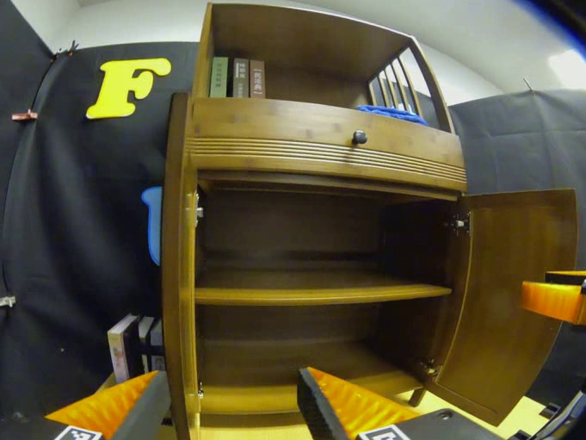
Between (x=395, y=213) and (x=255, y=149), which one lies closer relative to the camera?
(x=255, y=149)

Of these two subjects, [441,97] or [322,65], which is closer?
[441,97]

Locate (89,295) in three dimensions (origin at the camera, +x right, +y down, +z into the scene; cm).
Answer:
(-65.2, 27.5, 68.3)

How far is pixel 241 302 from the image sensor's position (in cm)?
42.2

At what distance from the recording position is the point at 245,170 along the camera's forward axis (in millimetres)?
429

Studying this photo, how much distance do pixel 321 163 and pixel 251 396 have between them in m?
0.569

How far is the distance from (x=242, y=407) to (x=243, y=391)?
0.066 metres

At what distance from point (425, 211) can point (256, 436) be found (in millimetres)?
720

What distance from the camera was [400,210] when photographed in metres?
0.772

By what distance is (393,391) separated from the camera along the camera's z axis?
509 millimetres

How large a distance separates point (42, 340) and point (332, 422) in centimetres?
107.0

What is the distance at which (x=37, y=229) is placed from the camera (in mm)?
604

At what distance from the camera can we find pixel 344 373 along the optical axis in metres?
0.617

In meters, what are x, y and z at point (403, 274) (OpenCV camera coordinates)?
(0.322, 0.164, 0.732)

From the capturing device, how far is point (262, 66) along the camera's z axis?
2.290 ft

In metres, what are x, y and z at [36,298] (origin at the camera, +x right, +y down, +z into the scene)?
(-0.830, 0.281, 0.574)

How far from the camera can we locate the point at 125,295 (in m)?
0.731

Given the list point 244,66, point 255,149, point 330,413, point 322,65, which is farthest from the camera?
point 322,65

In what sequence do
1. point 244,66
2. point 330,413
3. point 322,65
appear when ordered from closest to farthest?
point 330,413 < point 244,66 < point 322,65

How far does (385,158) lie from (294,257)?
446 millimetres

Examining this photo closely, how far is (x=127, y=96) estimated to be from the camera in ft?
2.485

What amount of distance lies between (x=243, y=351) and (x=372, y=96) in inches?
42.90
